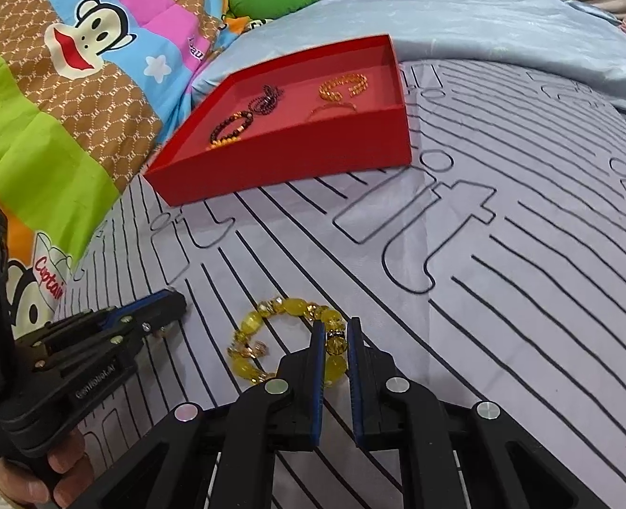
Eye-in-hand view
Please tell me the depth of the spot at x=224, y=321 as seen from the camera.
Approximately 178 mm.
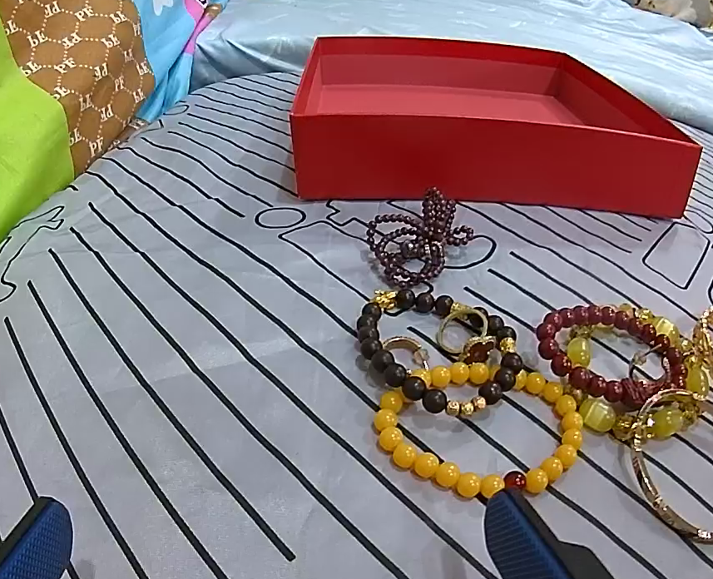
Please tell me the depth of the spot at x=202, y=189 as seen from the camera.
Approximately 291 mm.
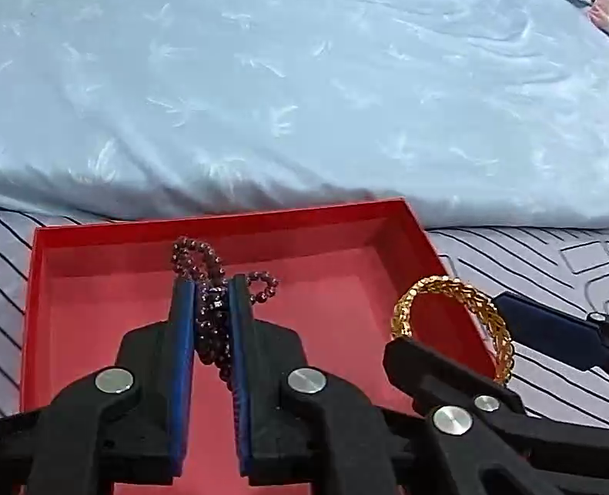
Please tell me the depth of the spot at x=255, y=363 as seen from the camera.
Approximately 91 mm.
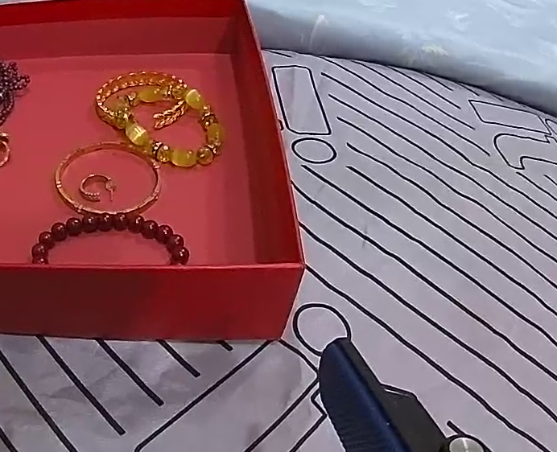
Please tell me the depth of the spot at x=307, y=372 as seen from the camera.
Approximately 195 mm.
